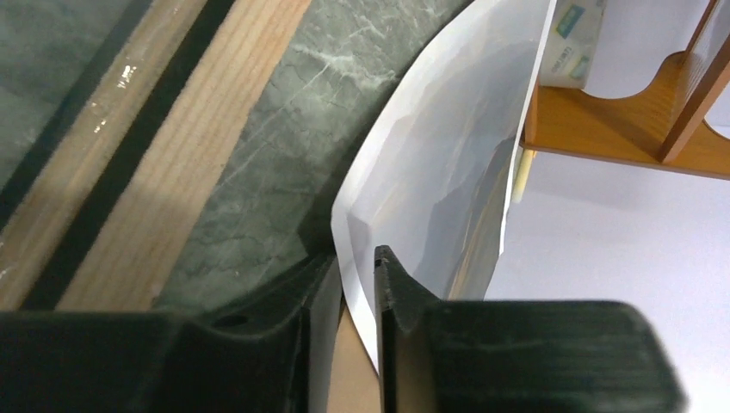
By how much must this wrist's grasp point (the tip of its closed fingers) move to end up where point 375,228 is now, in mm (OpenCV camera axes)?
(8, -8, 28)

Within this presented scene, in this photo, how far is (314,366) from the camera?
0.086m

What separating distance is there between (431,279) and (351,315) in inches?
4.21

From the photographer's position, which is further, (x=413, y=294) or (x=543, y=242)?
(x=543, y=242)

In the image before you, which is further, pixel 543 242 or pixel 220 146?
pixel 543 242

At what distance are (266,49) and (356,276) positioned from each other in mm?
114

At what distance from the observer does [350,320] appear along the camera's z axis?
0.173 meters

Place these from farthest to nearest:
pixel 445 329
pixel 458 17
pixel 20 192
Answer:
pixel 458 17 > pixel 20 192 > pixel 445 329

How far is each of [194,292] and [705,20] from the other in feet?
1.730

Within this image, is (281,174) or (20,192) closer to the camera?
(20,192)

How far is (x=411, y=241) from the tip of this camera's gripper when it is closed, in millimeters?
76

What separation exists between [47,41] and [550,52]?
1.415 feet

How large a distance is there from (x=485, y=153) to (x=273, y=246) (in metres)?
0.237

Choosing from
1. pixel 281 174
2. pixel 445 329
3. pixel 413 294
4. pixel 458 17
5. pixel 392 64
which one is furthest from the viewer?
pixel 458 17

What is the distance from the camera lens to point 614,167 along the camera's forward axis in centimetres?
59.5

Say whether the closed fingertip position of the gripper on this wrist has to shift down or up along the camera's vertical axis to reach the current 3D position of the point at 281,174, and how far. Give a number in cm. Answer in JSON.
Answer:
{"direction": "up", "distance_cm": 2.8}

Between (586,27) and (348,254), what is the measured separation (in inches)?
14.52

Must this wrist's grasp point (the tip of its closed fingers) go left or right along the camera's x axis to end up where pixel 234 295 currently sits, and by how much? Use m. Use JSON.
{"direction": "left", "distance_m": 0.035}

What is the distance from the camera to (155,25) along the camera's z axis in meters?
0.066

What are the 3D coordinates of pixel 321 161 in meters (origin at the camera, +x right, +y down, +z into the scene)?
(-0.018, -0.015, 0.132)

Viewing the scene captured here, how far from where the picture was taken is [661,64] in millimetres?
431

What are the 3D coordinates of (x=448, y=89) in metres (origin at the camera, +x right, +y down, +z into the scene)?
(0.045, -0.067, 0.216)

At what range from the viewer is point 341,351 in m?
0.170

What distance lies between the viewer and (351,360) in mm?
181

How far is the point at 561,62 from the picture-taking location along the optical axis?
0.394 m

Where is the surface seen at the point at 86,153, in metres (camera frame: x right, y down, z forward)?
(-0.046, -0.008, 0.060)

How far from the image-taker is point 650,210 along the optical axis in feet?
1.809
